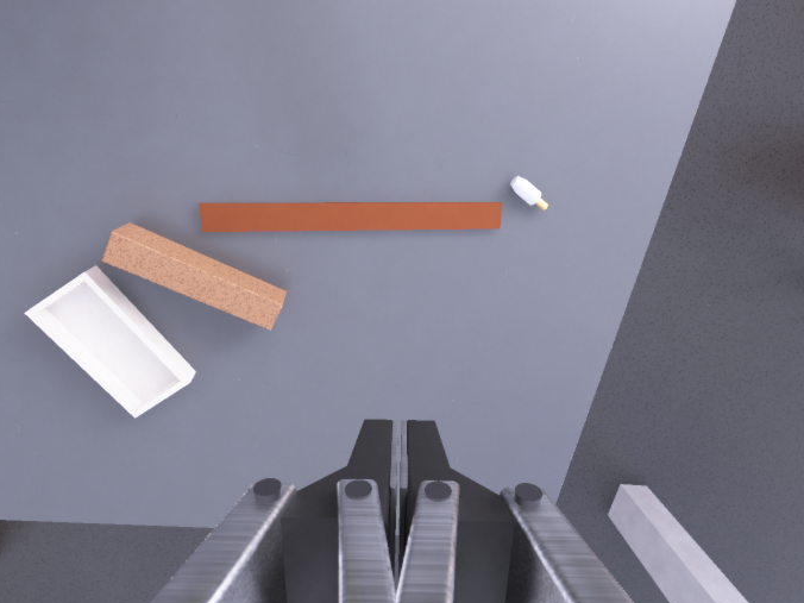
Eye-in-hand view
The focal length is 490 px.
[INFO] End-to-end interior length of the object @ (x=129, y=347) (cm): 9.4 cm
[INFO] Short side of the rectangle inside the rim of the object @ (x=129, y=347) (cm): 4.3 cm
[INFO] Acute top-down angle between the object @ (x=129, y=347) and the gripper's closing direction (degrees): 57°
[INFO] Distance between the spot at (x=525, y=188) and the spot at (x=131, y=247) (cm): 27.0 cm
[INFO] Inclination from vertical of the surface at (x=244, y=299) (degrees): 90°
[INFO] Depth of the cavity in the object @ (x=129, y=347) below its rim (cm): 1.3 cm
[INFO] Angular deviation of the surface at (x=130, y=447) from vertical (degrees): 90°
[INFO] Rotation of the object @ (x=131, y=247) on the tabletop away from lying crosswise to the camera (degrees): 28°
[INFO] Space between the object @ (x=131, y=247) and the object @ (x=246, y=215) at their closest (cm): 1.6 cm
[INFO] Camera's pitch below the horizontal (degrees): 69°
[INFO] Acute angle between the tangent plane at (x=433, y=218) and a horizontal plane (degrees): 0°
